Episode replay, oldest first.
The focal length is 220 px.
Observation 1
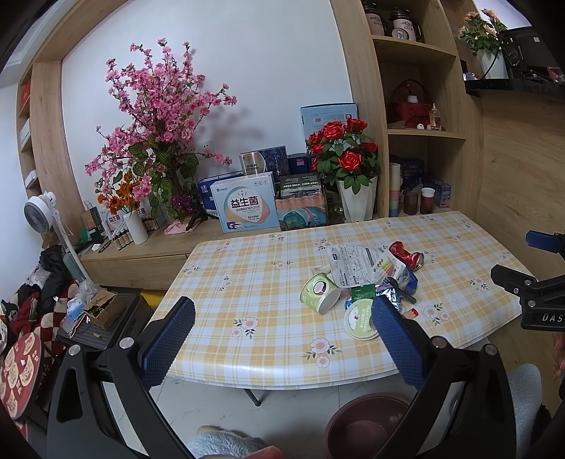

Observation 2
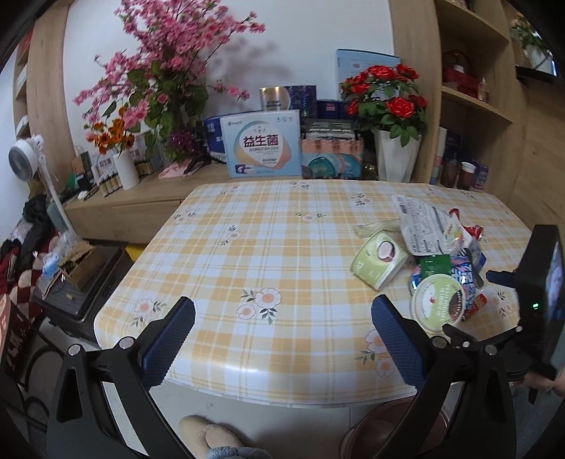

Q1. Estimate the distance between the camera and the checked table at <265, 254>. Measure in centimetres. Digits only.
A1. 39.8

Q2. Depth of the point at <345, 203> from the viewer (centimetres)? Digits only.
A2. 53.0

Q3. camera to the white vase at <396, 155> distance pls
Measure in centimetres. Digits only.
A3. 60.5

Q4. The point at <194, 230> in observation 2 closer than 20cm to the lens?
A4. no

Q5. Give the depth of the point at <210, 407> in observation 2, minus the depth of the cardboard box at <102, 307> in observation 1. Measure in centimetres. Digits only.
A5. -20.3

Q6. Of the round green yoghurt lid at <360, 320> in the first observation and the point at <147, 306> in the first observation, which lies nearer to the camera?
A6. round green yoghurt lid at <360, 320> in the first observation

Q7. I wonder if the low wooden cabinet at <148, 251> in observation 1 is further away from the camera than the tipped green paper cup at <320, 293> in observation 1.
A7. yes

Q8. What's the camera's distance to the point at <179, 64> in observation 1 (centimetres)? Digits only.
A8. 82.7

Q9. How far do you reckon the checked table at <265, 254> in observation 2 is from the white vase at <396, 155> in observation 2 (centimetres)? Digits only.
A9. 54.2

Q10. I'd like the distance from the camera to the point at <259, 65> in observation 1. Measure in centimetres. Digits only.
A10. 85.8

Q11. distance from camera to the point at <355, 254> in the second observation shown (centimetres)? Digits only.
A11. 37.9

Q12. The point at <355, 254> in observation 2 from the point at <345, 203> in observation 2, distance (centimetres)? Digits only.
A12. 19.3

